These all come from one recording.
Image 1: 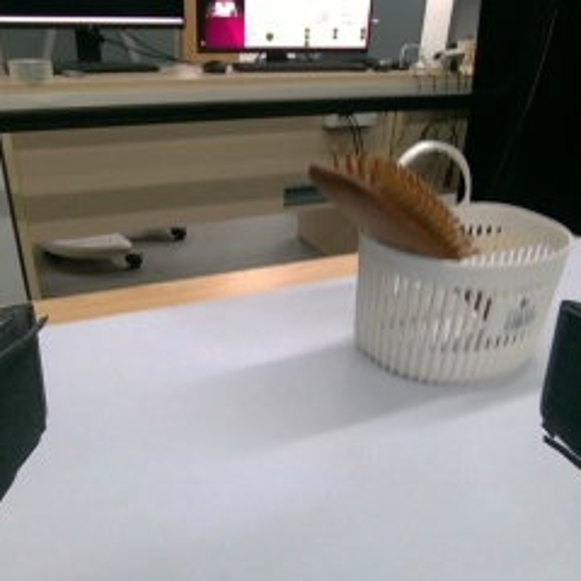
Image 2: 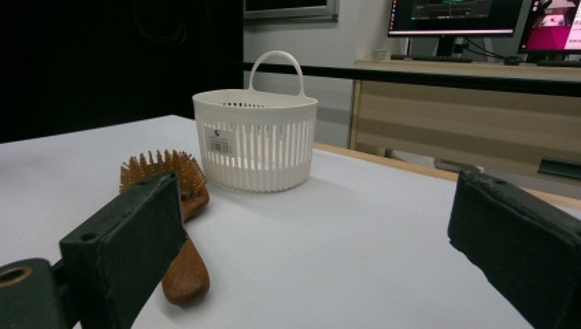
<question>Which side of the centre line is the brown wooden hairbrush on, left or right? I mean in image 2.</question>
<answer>Left.</answer>
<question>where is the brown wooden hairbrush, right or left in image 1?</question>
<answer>Right.</answer>
